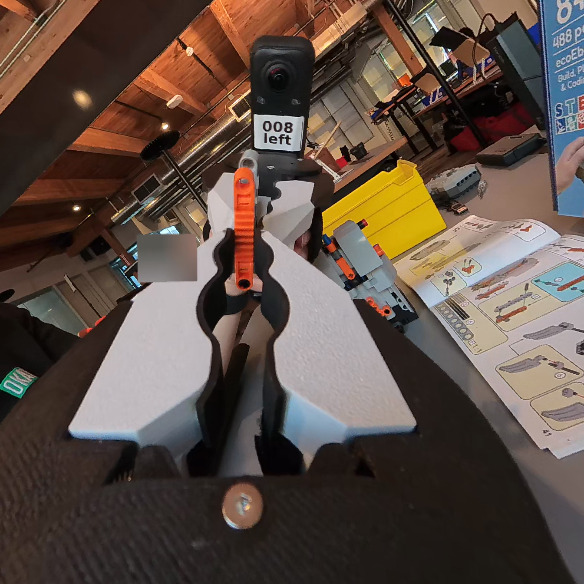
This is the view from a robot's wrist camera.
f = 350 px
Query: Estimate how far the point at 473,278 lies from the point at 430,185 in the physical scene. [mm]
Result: 371 mm
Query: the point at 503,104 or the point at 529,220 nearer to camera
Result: The point at 529,220
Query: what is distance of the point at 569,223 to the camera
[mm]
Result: 354 mm
